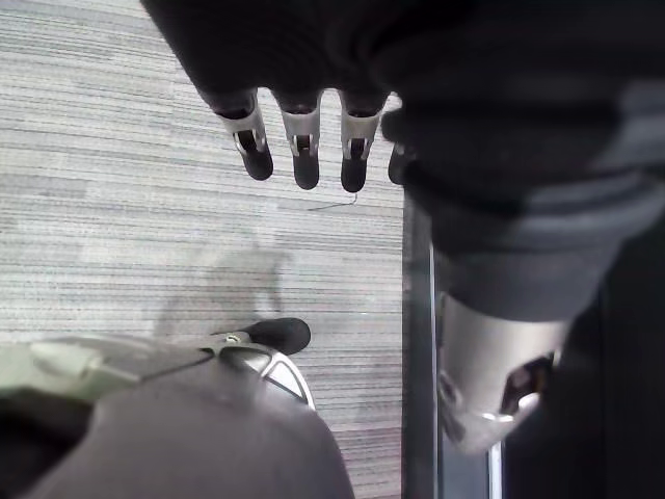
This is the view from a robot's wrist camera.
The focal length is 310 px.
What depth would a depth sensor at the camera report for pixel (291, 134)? About 15.6 cm.
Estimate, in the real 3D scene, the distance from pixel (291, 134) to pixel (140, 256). About 53.0 cm.
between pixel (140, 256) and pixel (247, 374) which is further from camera Pixel (140, 256).
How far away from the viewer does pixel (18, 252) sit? About 52.6 cm.
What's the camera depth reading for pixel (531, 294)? About 6.8 cm.
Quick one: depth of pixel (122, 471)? About 11.3 cm.
